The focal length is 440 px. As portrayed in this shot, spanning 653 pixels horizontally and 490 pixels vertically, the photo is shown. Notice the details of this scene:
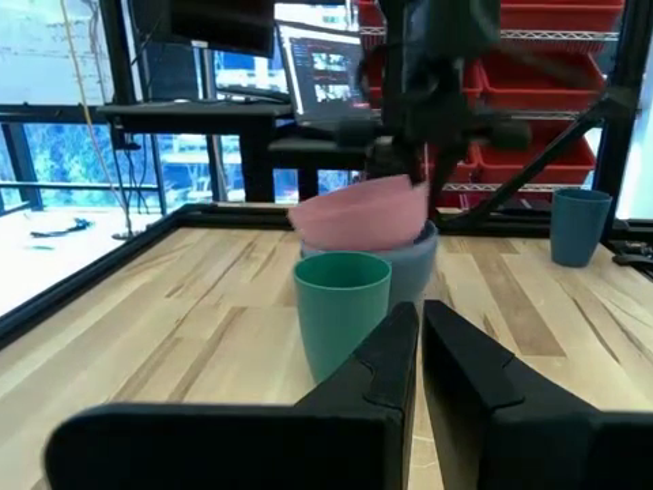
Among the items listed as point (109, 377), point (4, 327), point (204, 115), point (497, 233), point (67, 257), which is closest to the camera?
point (109, 377)

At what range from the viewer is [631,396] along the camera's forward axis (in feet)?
1.107

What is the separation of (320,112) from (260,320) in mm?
790

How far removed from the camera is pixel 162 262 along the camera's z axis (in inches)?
25.42

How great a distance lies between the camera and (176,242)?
72.1 centimetres

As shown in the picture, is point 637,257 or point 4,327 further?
point 637,257

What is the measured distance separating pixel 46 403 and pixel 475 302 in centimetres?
42.0

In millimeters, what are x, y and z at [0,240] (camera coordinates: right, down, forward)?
(-2121, -31, 3105)

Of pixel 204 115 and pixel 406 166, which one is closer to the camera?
pixel 406 166

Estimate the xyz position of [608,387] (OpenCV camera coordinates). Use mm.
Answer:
(241, 122, 350)

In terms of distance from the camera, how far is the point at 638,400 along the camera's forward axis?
33.2 centimetres

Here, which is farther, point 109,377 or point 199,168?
point 199,168

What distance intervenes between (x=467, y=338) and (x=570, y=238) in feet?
1.982

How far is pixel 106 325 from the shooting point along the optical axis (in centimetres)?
47.8

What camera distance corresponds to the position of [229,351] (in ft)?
1.395

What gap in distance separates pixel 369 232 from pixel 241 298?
214mm

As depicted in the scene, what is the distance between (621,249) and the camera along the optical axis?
0.666 meters

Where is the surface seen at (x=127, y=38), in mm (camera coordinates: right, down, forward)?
(-488, -509, 1142)

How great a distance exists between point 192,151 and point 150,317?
8.703 ft

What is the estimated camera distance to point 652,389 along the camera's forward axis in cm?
34.3

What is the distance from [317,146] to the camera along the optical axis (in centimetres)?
107.9

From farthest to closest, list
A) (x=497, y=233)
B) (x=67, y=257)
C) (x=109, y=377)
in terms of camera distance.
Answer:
(x=67, y=257)
(x=497, y=233)
(x=109, y=377)

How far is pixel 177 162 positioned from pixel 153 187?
23.7 centimetres
